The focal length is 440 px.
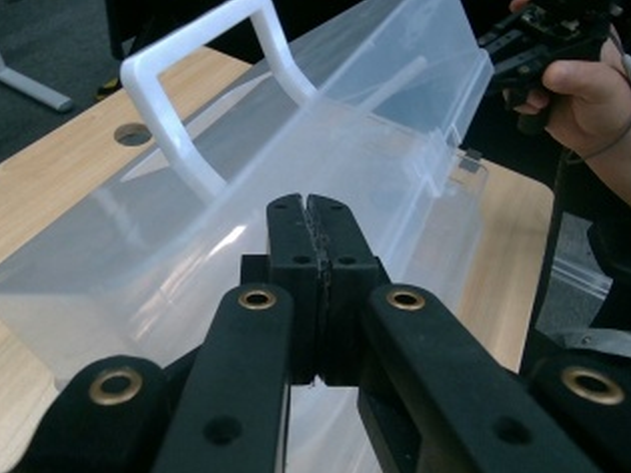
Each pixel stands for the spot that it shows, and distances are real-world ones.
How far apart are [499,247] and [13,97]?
177.2 centimetres

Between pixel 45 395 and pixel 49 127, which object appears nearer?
pixel 45 395

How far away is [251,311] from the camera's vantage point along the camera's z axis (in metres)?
0.075

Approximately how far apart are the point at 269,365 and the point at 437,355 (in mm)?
25

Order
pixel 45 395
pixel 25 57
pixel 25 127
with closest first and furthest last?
pixel 45 395, pixel 25 127, pixel 25 57

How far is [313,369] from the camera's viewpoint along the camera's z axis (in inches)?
3.73

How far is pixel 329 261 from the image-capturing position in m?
0.090

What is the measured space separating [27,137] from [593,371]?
1747mm

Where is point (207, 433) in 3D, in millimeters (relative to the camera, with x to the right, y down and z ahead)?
(-13, 24, 51)

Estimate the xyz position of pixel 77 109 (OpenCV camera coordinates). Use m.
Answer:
(-0.898, -0.480, 1.554)

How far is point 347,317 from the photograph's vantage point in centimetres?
9.1

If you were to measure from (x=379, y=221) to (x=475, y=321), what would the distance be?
12.41 inches

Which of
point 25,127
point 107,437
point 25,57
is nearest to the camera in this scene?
point 107,437

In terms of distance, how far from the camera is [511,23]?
365mm

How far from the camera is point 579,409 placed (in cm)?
5.8

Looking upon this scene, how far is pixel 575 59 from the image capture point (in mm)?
340

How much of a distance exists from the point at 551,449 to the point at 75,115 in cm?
179.8

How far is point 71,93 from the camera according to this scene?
161.2 centimetres

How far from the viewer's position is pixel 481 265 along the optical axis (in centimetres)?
50.5

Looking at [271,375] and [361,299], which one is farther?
[361,299]

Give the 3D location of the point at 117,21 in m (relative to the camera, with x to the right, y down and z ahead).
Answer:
(-0.672, -0.731, 1.411)

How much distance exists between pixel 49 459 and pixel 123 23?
5.551 feet

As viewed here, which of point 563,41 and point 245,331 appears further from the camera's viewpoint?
point 563,41
